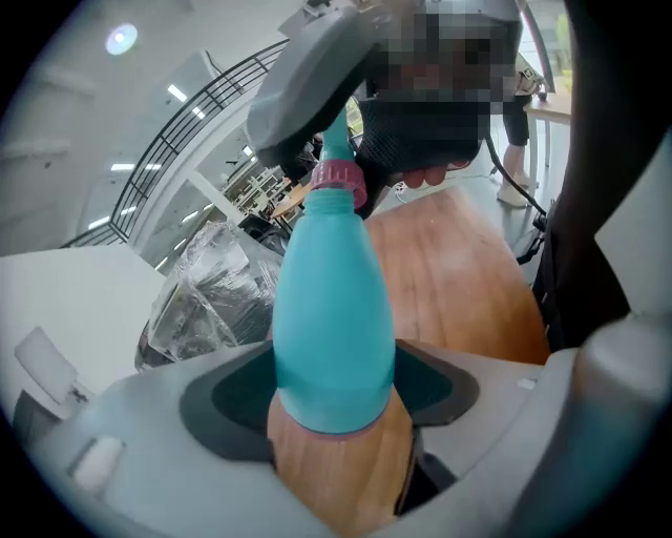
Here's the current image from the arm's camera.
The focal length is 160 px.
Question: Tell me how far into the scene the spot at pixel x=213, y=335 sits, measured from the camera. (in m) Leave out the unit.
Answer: 0.398

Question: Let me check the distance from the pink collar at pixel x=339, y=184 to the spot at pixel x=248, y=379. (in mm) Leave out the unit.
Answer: 94

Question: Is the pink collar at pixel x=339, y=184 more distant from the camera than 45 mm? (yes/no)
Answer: Yes.

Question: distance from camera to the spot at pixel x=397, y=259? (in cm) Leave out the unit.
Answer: 33.6

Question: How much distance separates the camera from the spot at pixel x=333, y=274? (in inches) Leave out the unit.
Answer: 2.5

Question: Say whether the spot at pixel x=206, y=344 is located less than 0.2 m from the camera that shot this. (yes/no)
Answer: No.

